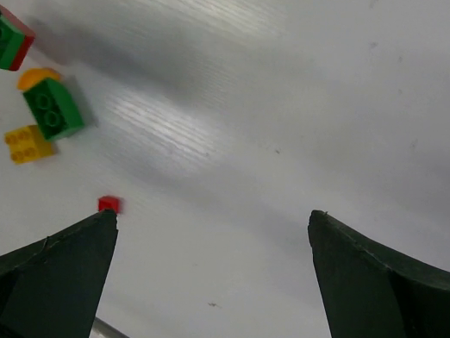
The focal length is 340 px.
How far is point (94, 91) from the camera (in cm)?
29.9
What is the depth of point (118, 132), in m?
0.30
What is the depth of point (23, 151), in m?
0.31
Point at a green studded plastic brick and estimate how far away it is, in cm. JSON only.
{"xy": [50, 103], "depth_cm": 29.0}
